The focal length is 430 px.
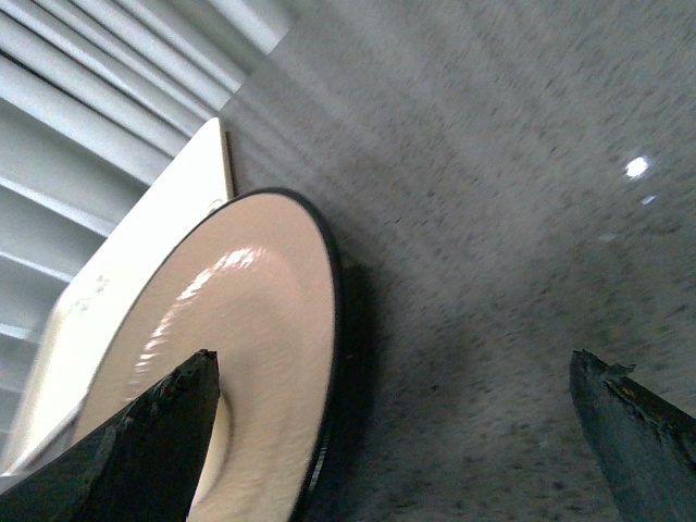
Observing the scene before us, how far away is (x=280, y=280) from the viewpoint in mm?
224

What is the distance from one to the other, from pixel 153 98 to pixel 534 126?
0.479 meters

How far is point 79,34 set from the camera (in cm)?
46.6

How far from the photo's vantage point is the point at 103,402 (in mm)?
267

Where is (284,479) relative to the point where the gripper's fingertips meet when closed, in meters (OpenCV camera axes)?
(-0.029, 0.048, 0.042)

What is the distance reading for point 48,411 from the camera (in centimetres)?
46.3

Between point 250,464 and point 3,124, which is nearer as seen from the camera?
point 250,464

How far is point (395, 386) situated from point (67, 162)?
58.4 centimetres

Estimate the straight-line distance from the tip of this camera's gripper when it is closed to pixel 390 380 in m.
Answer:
0.088

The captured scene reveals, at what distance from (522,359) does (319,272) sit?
82mm

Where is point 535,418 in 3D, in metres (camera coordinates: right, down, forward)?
(0.060, 0.049, 0.138)

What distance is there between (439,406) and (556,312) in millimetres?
54

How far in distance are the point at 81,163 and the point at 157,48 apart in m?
0.204

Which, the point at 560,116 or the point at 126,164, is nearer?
the point at 560,116

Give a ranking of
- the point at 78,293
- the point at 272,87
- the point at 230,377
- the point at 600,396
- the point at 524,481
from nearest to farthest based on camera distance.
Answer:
1. the point at 600,396
2. the point at 524,481
3. the point at 230,377
4. the point at 272,87
5. the point at 78,293

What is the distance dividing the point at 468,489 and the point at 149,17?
53.5 cm

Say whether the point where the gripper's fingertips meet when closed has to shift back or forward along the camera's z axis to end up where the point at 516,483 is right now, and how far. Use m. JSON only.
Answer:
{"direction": "forward", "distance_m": 0.033}

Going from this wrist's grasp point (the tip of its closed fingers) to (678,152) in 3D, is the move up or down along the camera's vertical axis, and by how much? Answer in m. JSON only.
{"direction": "up", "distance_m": 0.061}

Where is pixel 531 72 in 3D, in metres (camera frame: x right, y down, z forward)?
(0.090, -0.096, 0.212)

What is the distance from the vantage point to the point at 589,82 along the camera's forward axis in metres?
0.185

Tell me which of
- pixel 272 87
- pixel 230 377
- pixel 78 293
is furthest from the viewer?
pixel 78 293

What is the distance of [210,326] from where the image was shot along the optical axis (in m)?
0.265

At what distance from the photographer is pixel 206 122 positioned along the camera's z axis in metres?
0.562

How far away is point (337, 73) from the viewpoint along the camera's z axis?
367mm

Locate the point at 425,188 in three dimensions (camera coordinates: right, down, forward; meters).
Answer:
(0.040, -0.040, 0.225)

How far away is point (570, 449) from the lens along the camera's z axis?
128 millimetres

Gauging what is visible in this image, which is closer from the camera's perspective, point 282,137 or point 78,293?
point 282,137
